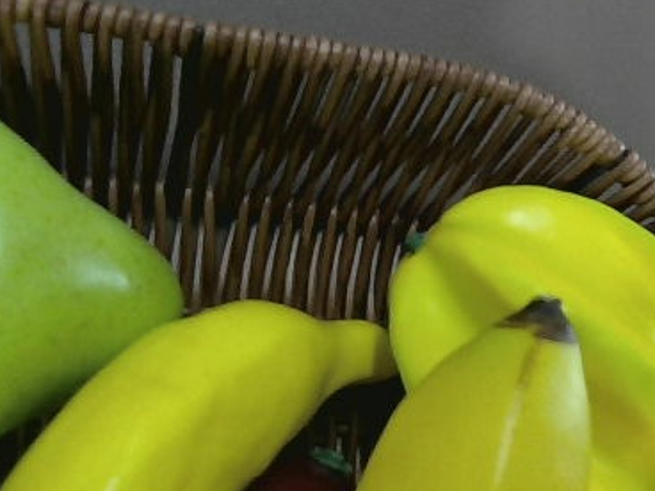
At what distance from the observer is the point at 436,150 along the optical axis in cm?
20.6

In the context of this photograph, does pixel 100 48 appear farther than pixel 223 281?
No

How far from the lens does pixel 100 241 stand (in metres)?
0.175

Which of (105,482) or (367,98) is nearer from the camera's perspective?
(105,482)

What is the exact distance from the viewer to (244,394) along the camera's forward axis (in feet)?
0.536

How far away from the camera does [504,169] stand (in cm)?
20.8

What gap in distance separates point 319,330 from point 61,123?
77 mm

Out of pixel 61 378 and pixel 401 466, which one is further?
pixel 61 378

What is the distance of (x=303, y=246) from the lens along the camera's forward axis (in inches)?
8.66

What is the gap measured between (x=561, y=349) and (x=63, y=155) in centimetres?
12.8

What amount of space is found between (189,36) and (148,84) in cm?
1.8

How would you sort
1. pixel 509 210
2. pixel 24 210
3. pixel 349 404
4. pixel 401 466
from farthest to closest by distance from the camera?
1. pixel 349 404
2. pixel 509 210
3. pixel 24 210
4. pixel 401 466

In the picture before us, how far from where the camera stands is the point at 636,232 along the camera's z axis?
188 millimetres

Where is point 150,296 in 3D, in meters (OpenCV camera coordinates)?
(-0.038, 0.011, 0.183)

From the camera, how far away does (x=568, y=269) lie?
177mm

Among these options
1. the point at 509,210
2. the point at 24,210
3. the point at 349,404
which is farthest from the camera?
the point at 349,404

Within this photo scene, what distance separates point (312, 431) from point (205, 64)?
90mm

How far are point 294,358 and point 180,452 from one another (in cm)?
3.2

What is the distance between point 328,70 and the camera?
0.610ft

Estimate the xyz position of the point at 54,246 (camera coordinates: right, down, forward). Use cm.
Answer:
(-5.2, 0.0, 16.4)

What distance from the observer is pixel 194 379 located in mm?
159

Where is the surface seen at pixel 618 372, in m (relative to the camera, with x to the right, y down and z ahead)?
(0.061, 0.027, 0.170)
